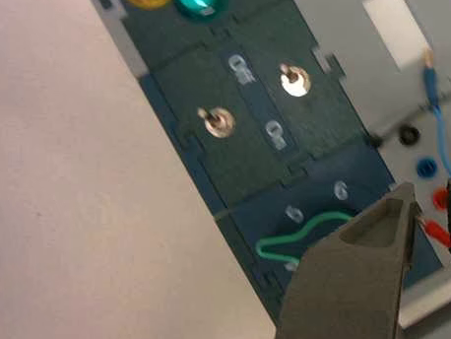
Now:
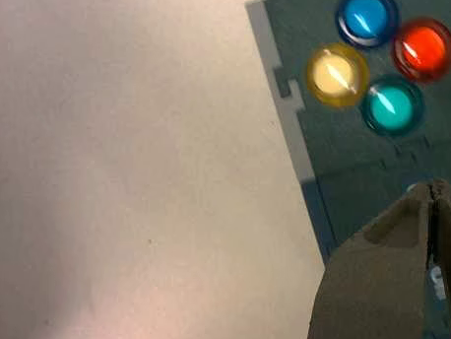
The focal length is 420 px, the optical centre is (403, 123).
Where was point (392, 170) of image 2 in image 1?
[212, 49]
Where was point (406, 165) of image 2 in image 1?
[223, 41]
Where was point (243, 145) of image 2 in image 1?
[113, 100]
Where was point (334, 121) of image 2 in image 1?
[154, 20]
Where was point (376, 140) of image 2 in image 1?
[193, 27]
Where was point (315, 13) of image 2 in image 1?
out of view
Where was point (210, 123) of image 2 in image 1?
[78, 88]
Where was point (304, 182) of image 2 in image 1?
[140, 76]
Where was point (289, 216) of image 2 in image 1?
[168, 154]
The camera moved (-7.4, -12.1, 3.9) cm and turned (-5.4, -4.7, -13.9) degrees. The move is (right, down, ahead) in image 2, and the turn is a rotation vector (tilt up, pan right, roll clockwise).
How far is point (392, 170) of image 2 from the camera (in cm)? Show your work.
Match in image 1: (212, 49)
Lens distortion: small
With the camera's turn undone = (212, 49) rotated by (5.4, 4.7, 13.9) degrees = (275, -29)
Disparity in y = -29 − 170 = -199 px
Pixels from centre = -29 − 123 = -152 px
Depth = (focal length × move down − pixels from centre × move ahead) / disparity = (420 × (-12.1) − (-152) × 3.9) / (-199) = (-5082 − (-592.8)) / (-199) = -4489.2 / (-199) = 22.6 cm
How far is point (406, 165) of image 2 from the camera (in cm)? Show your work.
Match in image 1: (223, 41)
Lens distortion: small
With the camera's turn undone = (223, 41) rotated by (5.4, 4.7, 13.9) degrees = (287, -35)
Disparity in y = -35 − 165 = -200 px
Pixels from centre = -35 − 123 = -158 px
Depth = (focal length × move down − pixels from centre × move ahead) / disparity = (420 × (-12.1) − (-158) × 3.9) / (-200) = (-5082 − (-616.2)) / (-200) = -4465.8 / (-200) = 22.3 cm
